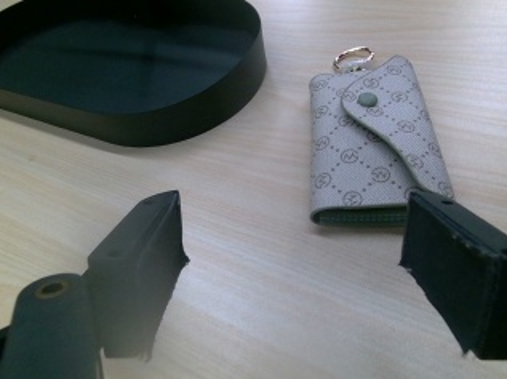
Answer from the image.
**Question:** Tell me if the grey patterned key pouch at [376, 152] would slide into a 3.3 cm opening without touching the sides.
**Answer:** no

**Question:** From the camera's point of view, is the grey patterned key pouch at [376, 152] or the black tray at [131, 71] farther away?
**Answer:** the black tray

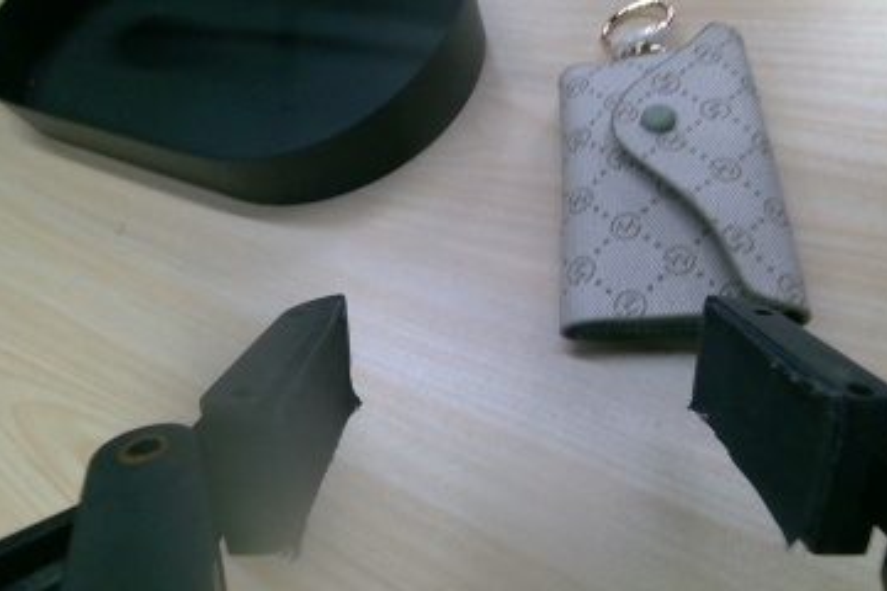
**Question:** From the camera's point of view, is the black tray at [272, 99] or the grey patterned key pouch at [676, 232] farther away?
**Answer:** the black tray

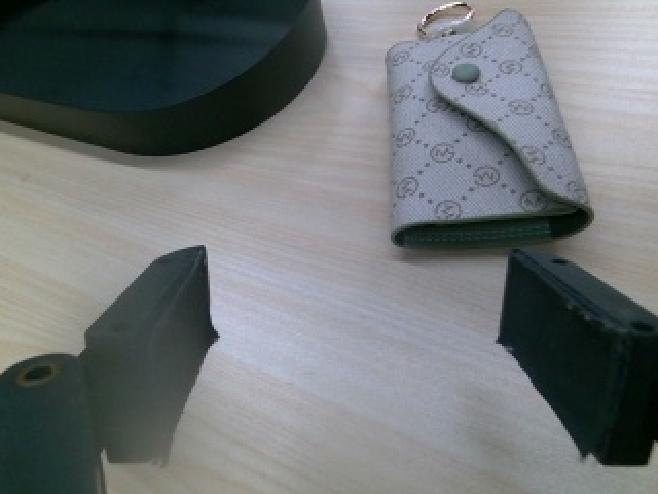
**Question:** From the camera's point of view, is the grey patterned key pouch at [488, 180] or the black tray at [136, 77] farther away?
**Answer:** the black tray

